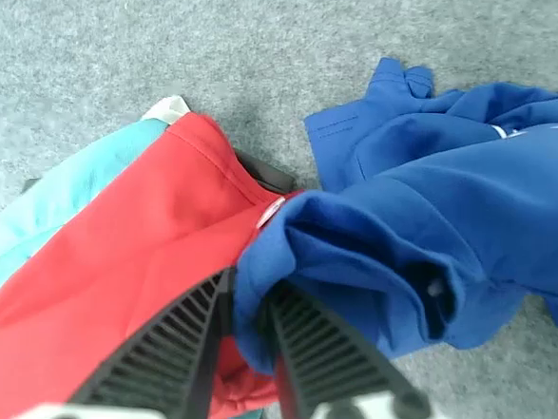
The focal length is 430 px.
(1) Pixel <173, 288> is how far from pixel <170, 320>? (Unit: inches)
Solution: ~3.1 in
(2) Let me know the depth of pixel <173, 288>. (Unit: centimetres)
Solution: ~18.0 cm
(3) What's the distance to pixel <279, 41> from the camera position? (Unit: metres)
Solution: ~0.315 m
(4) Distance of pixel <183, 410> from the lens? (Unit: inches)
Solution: ~3.1 in
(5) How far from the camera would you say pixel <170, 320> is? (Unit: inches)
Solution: ~4.1 in
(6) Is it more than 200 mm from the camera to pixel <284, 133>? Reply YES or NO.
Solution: YES
